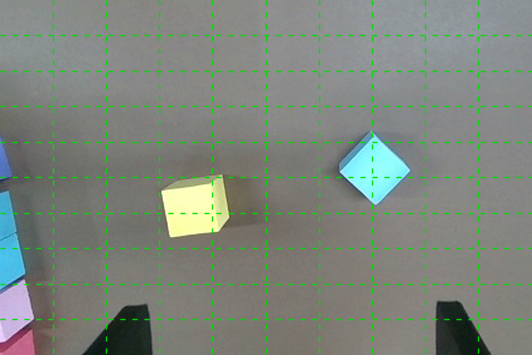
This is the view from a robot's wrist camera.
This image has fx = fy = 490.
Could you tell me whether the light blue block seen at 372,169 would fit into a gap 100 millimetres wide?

yes

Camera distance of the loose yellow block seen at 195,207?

587 millimetres

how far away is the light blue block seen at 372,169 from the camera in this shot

578 millimetres

